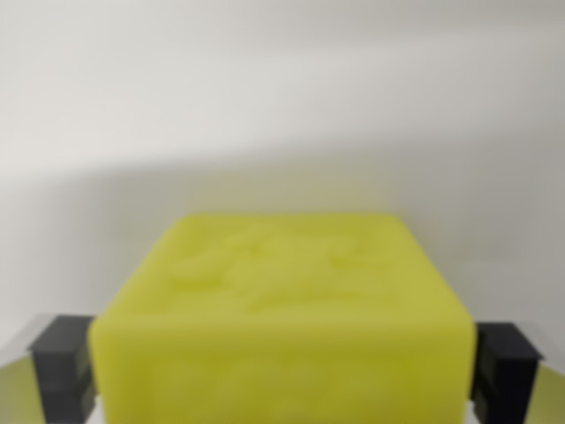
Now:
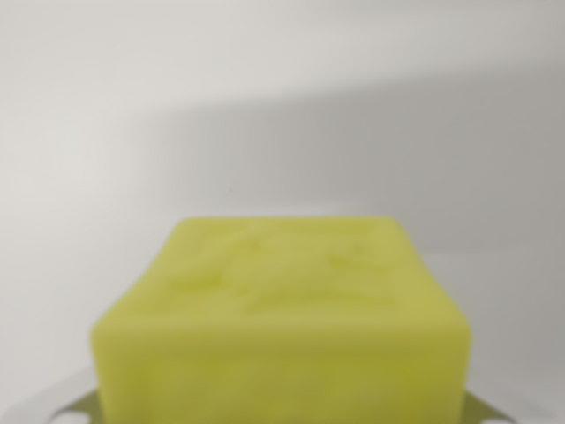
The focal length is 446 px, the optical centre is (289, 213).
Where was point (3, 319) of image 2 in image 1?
out of view
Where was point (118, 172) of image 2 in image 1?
[14, 226]
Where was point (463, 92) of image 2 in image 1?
out of view
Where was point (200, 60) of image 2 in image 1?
[139, 43]
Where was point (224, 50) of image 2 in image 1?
[179, 27]
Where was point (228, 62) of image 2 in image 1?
[186, 46]
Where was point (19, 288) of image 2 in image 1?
out of view
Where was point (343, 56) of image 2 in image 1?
[382, 37]
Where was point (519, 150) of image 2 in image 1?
out of view
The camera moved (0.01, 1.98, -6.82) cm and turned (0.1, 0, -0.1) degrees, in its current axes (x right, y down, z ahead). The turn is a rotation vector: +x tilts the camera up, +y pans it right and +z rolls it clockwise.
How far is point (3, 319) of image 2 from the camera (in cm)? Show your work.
In image 1: out of view, so can't triangulate
Estimated depth: about 20.0 cm
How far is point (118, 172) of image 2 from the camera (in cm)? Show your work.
In image 1: (14, 226)
Lens distortion: small
Corrected for the turn = (14, 226) rotated by (-0.1, 0, 0.1) degrees = (14, 226)
Disparity in x = 14 - 118 = -104 px
Pixels from centre = 14 - 289 = -275 px
Depth = (focal length * move right - pixels from centre * move ahead) / disparity = (446 * 0.01 - (-275) * (-6.82)) / (-104) = (4.46 - 1875.5) / (-104) = -1871.04 / (-104) = 18.0 cm
